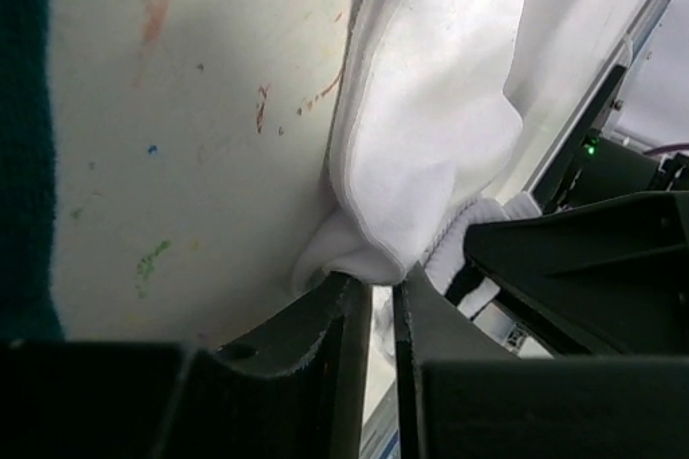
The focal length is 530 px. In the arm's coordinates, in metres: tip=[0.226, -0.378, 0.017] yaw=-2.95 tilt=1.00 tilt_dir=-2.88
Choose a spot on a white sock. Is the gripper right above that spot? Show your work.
White sock: pixel (444, 67)
Where the gripper would land: (357, 240)
Offset right in the picture ≈ 0.028 m
Offset up in the picture ≈ 0.048 m
Picture right, in the arm's axes = (cos(yaw), sin(yaw)) = (cos(-2.95), sin(-2.95)) = (-0.982, -0.190)
Picture up, in the arm's axes = (-sin(yaw), cos(yaw)) = (0.190, -0.982)
Move = offset right × picture right + offset up × picture up = 0.028 × (-0.982, -0.190) + 0.048 × (0.190, -0.982) = (-0.018, -0.052) m
Target = tip + move = (0.226, -0.378) + (-0.018, -0.052) = (0.208, -0.430) m
Distance to move = √((-0.018)² + (-0.052)²) = 0.055 m
Lined up (within 0.02 m)? 0.055 ≥ 0.02, so no
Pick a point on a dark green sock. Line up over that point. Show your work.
Dark green sock: pixel (8, 94)
Where the gripper would land: (357, 240)
Offset right in the picture ≈ -0.058 m
Offset up in the picture ≈ 0.093 m
Picture right, in the arm's axes = (cos(yaw), sin(yaw)) = (cos(-2.95), sin(-2.95)) = (-0.982, -0.190)
Picture up, in the arm's axes = (-sin(yaw), cos(yaw)) = (0.190, -0.982)
Move = offset right × picture right + offset up × picture up = -0.058 × (-0.982, -0.190) + 0.093 × (0.190, -0.982) = (0.075, -0.080) m
Target = tip + move = (0.226, -0.378) + (0.075, -0.080) = (0.301, -0.458) m
Distance to move = √(0.075² + (-0.080)²) = 0.110 m
Lined up before moving (within 0.02 m)? 0.110 ≥ 0.02, so no
